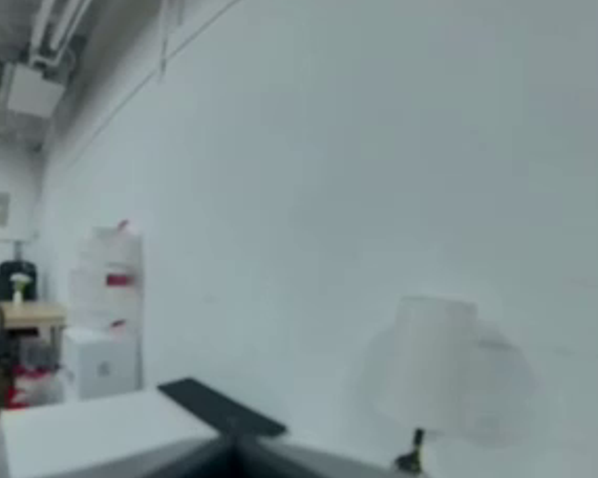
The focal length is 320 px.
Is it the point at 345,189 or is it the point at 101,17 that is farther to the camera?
the point at 101,17

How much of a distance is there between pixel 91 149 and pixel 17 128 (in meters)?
3.131

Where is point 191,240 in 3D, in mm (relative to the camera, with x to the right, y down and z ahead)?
(-366, -2, 1047)

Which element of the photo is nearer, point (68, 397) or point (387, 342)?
point (387, 342)

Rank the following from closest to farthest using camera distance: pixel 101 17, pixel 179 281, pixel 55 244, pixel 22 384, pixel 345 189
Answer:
pixel 345 189, pixel 179 281, pixel 22 384, pixel 101 17, pixel 55 244

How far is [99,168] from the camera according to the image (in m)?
1.892

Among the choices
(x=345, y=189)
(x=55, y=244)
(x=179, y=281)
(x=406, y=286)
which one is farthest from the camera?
(x=55, y=244)

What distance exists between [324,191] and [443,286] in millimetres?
328

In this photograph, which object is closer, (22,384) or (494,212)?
(494,212)

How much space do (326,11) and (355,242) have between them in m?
0.623

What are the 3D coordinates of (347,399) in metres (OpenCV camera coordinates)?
(0.111, 0.334, 0.619)

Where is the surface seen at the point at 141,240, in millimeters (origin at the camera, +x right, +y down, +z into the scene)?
(-714, -9, 1327)

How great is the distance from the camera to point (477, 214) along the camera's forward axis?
524 millimetres

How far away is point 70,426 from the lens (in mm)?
542

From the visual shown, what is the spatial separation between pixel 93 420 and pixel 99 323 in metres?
0.689

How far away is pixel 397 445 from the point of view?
0.533m

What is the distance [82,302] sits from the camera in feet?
3.774

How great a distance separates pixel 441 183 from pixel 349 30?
17.79 inches

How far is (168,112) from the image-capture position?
4.196 feet

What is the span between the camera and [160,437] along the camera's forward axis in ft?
1.960

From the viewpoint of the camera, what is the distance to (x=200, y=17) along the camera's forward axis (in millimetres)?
1200

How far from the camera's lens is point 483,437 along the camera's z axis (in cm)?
44.8

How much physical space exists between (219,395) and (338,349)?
44.1 cm
